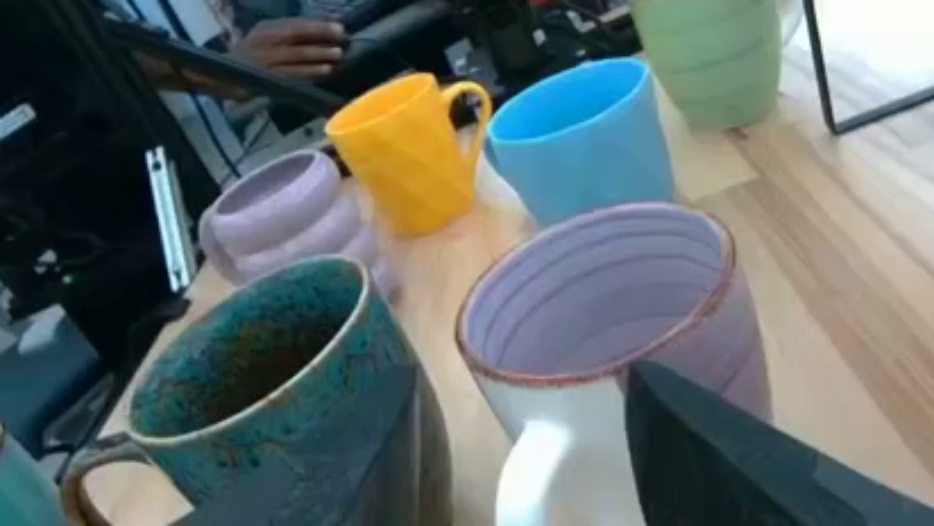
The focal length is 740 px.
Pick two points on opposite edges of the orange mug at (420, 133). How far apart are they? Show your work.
Actual size ≈ 11.8 cm
Edge pixels: (387, 84), (469, 207)
Size in the image = √((469 - 387)² + (207 - 84)²) = 148 px
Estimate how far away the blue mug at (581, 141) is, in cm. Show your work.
Actual size ≈ 8.5 cm
Edge pixels: (490, 160), (657, 126)
Size in the image = √((657 - 490)² + (160 - 126)²) = 170 px
Depth = focal length × actual size / size in the image = 740 × 8.5 / 170 = 37.0 cm
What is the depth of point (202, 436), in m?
0.224
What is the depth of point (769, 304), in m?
0.331
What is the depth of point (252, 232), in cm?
43.0
